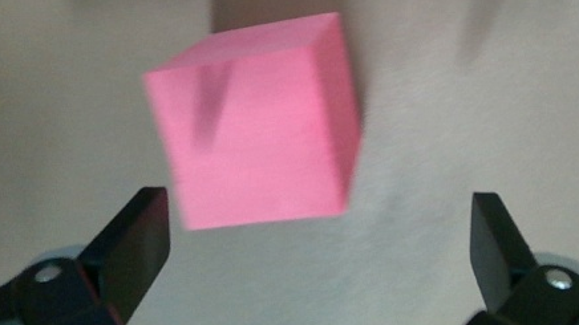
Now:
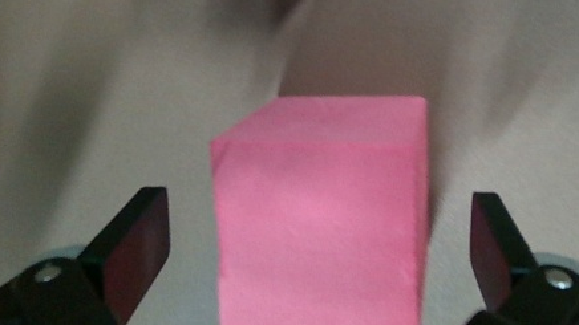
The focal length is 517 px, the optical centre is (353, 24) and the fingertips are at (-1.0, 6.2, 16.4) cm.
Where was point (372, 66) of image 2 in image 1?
out of view
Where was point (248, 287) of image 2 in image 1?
[202, 187]
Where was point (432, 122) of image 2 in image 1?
[348, 33]
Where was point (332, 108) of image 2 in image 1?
[253, 34]
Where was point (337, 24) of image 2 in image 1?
out of view
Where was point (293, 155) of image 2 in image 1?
[221, 74]
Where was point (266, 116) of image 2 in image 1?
[197, 48]
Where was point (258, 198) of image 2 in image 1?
[196, 115]
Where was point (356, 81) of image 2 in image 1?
[277, 7]
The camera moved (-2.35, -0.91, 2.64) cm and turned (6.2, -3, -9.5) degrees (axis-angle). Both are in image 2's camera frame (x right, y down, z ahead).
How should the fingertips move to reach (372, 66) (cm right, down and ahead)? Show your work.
In image 1: out of view, so can't triangulate
Depth ≈ 19.8 cm
Right of the camera = (x − centre x) × depth ÷ focal length = (372 − 353) × 19.8 ÷ 517 = 0.7 cm
Down from the camera = (y − centre y) × depth ÷ focal length = (66 − 24) × 19.8 ÷ 517 = 1.6 cm
From the fingertips = (right, down, depth) − fingertips = (0.7, 1.6, 19.8) − (-1.0, 6.2, 16.4) = (1.7, -4.6, 3.4) cm
Between the fingers? no
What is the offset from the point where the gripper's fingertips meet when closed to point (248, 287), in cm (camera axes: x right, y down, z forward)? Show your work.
In image 1: (202, 187)
Lens distortion: small
With the camera's turn undone = (202, 187) rotated by (-6.2, 3, 9.5) degrees = (196, 222)
Disparity in y = 222 − 287 = -65 px
Pixels from centre = 222 − 24 = 198 px
Depth = (focal length × move down − pixels from centre × move ahead) ÷ disparity = (517 × (-0.91) − 198 × 2.64) ÷ (-65) = (-470.47 − 522.72) ÷ (-65) = -993.19 ÷ (-65) = 15.3 cm
Right of the camera = (x − centre x) × depth ÷ focal length = (248 − 353) × 15.3 ÷ 517 = -3.1 cm
Down from the camera = (y − centre y) × depth ÷ focal length = (287 − 24) × 15.3 ÷ 517 = 7.8 cm
From the fingertips = (right, down, depth) − fingertips = (-3.1, 7.8, 15.3) − (-1.0, 6.2, 16.4) = (-2.1, 1.6, -1.1) cm
Between the fingers? maybe
